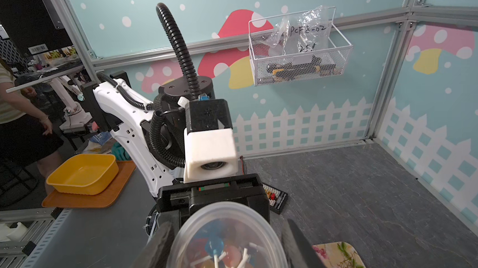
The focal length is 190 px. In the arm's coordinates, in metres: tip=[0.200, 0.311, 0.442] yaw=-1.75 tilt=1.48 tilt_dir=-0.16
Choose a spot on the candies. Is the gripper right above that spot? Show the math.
Candies: at (220, 265)
Where the gripper would land: (224, 238)
Gap right in the picture ≈ -0.002 m
Gap up in the picture ≈ -0.011 m
Picture right, in the arm's axes = (cos(yaw), sin(yaw)) = (cos(-1.75), sin(-1.75)) = (-0.178, -0.984)
Picture up, in the arm's axes = (-sin(yaw), cos(yaw)) = (0.984, -0.178)
Move = gap right × picture right + gap up × picture up = -0.002 × (-0.178, -0.984) + (-0.011) × (0.984, -0.178) = (-0.010, 0.004) m
Target = tip + move = (0.200, 0.311) + (-0.010, 0.004) = (0.190, 0.315) m
Length of the move = √((-0.010)² + 0.004²) = 0.011 m
Lined up (within 0.02 m)? 0.011 < 0.02, so yes
